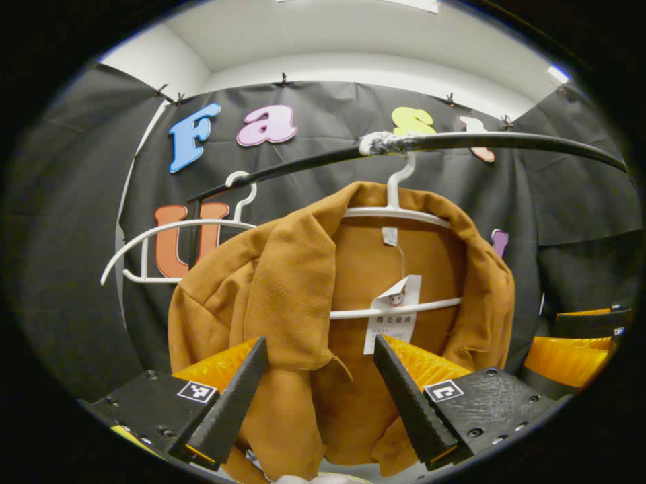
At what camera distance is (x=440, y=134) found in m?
0.143

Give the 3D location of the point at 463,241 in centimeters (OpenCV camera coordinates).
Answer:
(13.8, -0.1, 17.9)

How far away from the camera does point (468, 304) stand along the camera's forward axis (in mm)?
163

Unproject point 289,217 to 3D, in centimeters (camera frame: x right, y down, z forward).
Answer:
(-2.3, -1.9, 14.6)

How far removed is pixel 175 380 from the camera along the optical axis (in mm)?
58

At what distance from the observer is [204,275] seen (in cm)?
13.4

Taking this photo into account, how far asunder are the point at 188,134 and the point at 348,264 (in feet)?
2.740

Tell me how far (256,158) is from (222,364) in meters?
0.653

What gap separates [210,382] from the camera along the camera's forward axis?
0.068 metres

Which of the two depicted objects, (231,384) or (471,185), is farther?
(471,185)

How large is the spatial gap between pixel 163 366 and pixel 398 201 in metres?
0.934

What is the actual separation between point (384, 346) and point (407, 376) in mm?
38

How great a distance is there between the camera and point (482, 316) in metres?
0.147

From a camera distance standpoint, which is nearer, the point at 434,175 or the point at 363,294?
the point at 363,294

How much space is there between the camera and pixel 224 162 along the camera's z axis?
1.976ft

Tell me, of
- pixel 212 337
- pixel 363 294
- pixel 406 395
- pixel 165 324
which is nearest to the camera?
pixel 406 395

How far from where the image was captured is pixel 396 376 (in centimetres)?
8.6

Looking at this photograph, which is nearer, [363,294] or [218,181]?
[363,294]

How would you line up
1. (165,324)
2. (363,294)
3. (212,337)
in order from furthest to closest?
(165,324) → (363,294) → (212,337)

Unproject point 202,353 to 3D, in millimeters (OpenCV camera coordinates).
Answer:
(-91, 96, 124)

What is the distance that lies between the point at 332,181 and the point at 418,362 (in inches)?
22.21

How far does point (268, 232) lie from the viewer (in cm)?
14.4

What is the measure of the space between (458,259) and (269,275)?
0.572 ft
